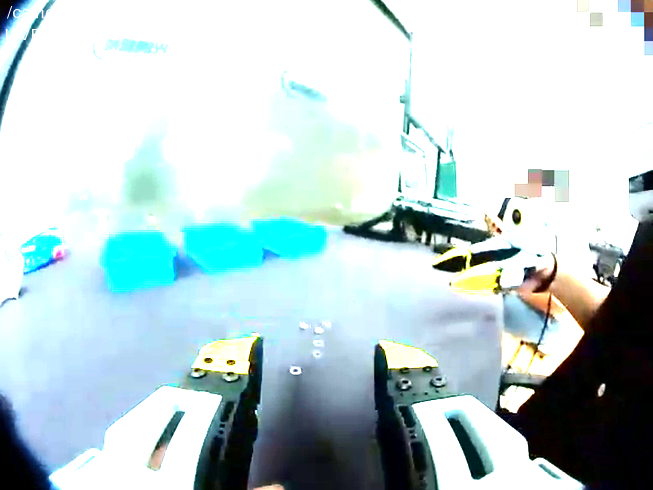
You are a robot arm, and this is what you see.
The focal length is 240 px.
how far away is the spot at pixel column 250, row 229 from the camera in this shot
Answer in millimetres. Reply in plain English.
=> Along the camera's viewing axis, the spot at pixel column 250, row 229 is 725 mm out.
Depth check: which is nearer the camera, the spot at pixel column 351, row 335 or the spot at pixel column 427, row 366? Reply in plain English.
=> Of the spot at pixel column 351, row 335 and the spot at pixel column 427, row 366, nearest the camera position is the spot at pixel column 427, row 366.
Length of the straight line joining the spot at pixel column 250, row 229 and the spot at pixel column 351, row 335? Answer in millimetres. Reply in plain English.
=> From the spot at pixel column 250, row 229 to the spot at pixel column 351, row 335 it is 567 mm.
